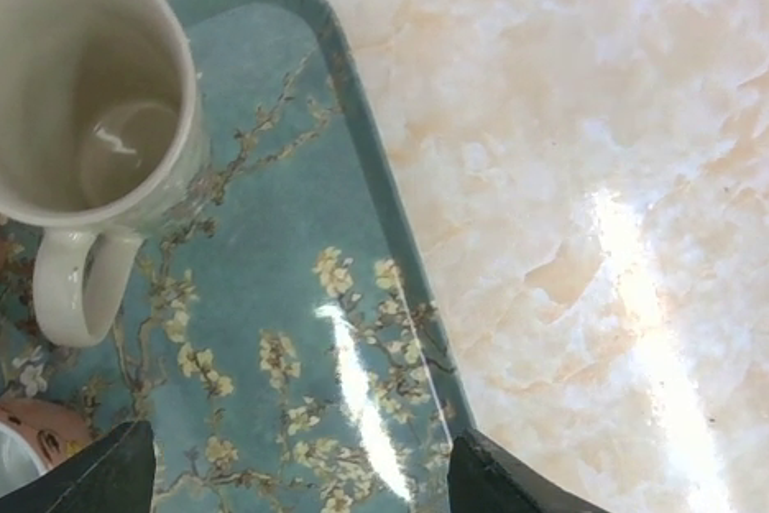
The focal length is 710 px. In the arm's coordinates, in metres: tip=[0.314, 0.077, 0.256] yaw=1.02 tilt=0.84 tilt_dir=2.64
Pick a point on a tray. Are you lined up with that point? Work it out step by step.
Tray: at (275, 347)
Where the gripper would land if it went straight down: (313, 378)
Offset right in the picture ≈ -0.021 m
Offset up in the picture ≈ 0.017 m
Picture right, in the arm's axes = (cos(yaw), sin(yaw)) = (cos(1.02), sin(1.02)) = (0.523, 0.852)
Picture up, in the arm's axes = (-sin(yaw), cos(yaw)) = (-0.852, 0.523)
Move = offset right · picture right + offset up · picture up = -0.021 · (0.523, 0.852) + 0.017 · (-0.852, 0.523) = (-0.025, -0.009) m
Goal = tip + move = (0.314, 0.077) + (-0.025, -0.009) = (0.289, 0.068) m
Distance to move = √((-0.025)² + (-0.009)²) = 0.027 m
Lined up (within 0.02 m)? 0.027 ≥ 0.02, so no
